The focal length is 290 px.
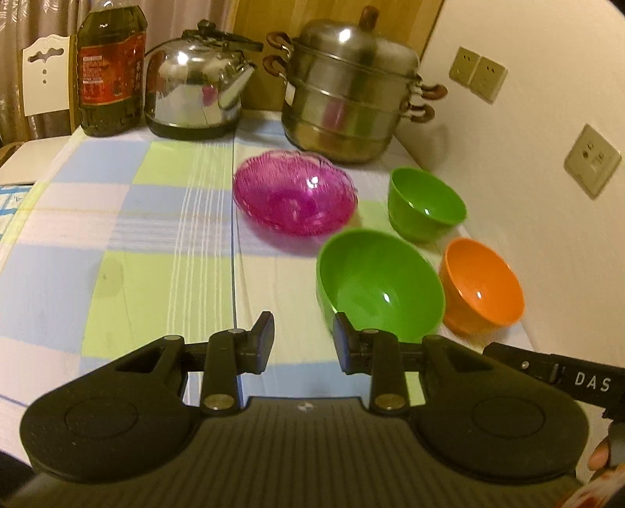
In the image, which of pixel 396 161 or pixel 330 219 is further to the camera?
pixel 396 161

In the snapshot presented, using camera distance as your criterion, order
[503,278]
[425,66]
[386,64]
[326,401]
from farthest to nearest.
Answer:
[425,66]
[386,64]
[503,278]
[326,401]

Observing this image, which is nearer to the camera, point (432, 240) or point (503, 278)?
point (503, 278)

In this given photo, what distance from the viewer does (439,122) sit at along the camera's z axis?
628 mm

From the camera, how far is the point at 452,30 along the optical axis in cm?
51.9

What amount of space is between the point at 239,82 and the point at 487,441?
55.9 centimetres

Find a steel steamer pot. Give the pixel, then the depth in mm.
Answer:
[351, 94], 478 mm

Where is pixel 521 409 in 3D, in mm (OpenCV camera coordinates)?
(51, 38, 46)

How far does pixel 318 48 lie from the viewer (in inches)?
17.42

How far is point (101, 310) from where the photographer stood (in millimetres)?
270

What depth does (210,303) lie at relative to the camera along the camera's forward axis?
1.053 feet

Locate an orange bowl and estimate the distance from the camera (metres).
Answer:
(483, 287), 0.393 metres

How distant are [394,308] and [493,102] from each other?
481 mm

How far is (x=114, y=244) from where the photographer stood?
33.5 cm

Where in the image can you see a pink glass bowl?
(295, 193)

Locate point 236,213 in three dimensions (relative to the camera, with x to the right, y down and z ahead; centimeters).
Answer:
(-10.4, -5.1, 43.2)

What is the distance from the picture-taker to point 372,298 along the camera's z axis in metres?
0.354

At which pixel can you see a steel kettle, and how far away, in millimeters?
[195,86], 476 millimeters

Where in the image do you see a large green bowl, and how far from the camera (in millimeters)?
(379, 283), 361 millimeters

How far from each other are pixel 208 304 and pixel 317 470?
0.302 metres

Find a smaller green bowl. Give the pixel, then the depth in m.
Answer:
(425, 203), 0.513 m

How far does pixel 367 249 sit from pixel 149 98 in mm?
525

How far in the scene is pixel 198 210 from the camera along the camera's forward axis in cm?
41.8
